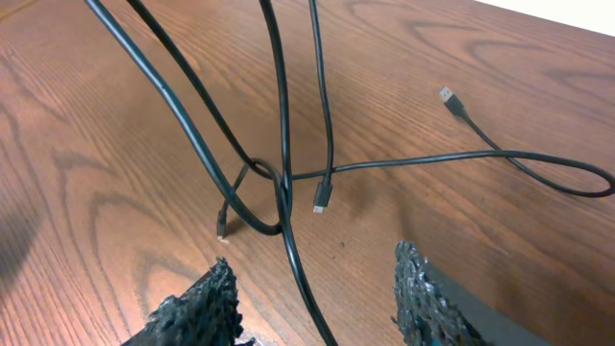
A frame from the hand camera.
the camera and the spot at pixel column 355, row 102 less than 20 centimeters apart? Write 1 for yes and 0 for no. 0
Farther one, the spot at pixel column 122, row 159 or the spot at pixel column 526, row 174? the spot at pixel column 122, row 159
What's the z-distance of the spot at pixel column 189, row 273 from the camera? 29.8 centimeters
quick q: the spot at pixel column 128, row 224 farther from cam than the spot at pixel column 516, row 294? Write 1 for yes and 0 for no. 1
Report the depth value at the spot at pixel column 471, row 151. 33.1 centimeters
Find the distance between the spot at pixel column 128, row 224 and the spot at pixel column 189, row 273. 9.8 centimeters
